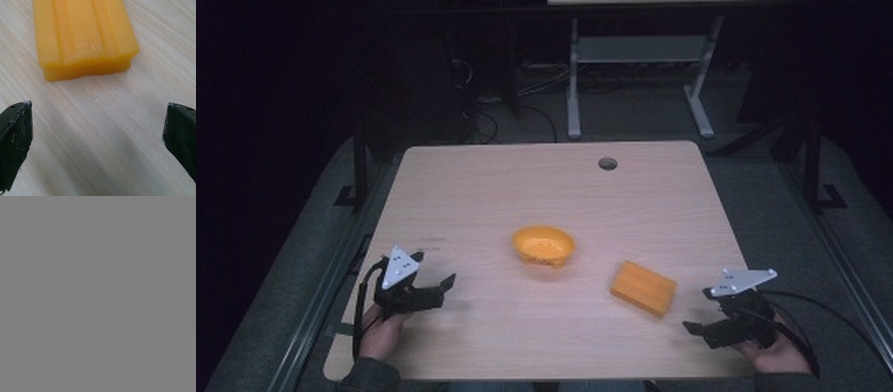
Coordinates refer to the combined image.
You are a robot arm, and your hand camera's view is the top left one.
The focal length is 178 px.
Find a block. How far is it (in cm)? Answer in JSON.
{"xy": [83, 37], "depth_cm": 12.8}
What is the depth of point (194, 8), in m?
0.179
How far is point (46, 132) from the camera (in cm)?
13.3
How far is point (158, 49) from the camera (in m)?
0.161
